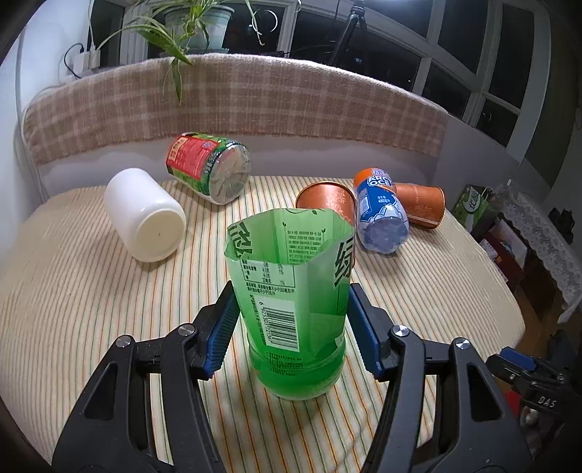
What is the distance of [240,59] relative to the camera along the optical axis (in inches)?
9.90

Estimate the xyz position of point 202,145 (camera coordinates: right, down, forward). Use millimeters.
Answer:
(-108, -102, 242)

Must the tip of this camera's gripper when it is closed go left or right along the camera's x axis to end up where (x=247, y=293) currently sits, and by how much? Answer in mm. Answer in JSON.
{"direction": "left", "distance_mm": 18}

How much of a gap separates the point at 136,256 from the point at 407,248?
33.3 cm

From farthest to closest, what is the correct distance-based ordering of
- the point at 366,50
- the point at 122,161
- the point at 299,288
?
the point at 366,50
the point at 122,161
the point at 299,288

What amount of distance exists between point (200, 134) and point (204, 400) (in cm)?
29.9

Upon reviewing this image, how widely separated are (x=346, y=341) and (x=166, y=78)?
1.313 ft

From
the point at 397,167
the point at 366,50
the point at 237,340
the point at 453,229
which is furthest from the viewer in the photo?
the point at 366,50

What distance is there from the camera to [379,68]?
96.6cm

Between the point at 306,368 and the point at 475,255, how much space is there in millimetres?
387

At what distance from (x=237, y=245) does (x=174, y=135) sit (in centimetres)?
30.4

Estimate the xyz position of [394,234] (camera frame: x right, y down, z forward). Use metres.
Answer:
(0.120, 0.006, 0.245)

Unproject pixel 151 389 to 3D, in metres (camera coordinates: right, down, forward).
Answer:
(-0.109, 0.123, 0.114)

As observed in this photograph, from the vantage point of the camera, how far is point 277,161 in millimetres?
392

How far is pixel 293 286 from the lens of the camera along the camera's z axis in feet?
0.255

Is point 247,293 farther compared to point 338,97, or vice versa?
point 338,97

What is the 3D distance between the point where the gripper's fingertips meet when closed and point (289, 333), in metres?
0.042

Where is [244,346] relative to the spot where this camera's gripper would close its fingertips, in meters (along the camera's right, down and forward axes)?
(-0.038, 0.061, 0.033)

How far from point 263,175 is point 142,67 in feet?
0.961

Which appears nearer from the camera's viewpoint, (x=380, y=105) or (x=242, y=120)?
(x=242, y=120)

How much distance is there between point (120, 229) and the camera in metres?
0.170

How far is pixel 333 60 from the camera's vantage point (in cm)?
35.6

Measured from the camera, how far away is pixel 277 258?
0.122 metres

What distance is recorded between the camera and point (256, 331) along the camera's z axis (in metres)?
0.096

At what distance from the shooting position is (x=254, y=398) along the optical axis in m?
0.132

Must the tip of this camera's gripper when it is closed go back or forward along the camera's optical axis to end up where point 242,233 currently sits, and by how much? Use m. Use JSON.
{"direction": "back", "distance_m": 0.026}

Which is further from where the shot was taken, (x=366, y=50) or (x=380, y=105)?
(x=366, y=50)
